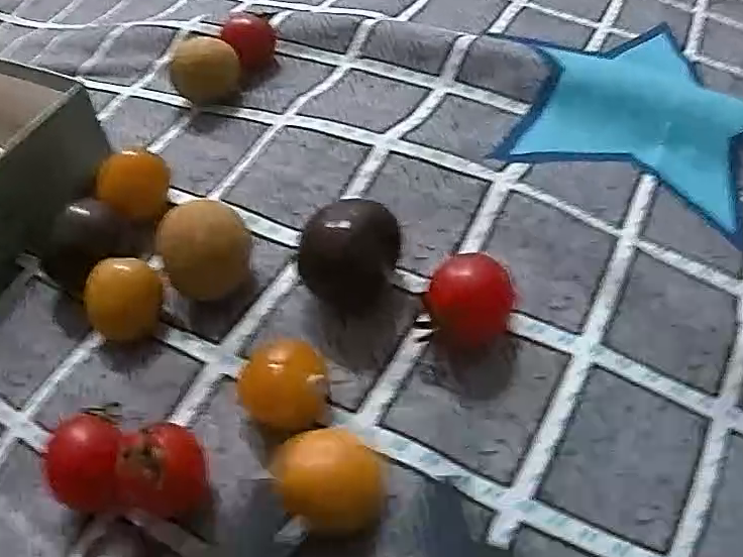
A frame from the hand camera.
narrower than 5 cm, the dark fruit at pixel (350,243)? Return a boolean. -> True
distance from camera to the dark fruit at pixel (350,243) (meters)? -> 0.15 m.
